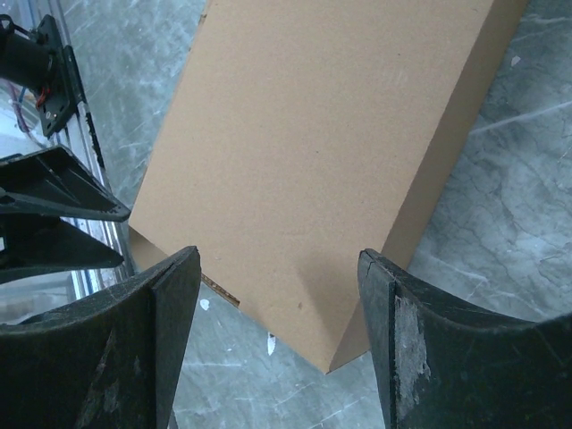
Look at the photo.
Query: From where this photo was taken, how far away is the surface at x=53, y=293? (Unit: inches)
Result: 15.9 in.
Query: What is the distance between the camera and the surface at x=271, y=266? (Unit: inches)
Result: 7.3 in from the camera.
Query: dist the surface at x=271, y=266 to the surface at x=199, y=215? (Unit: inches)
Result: roughly 2.5 in
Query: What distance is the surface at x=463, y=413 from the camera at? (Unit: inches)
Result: Somewhere near 2.6 in.
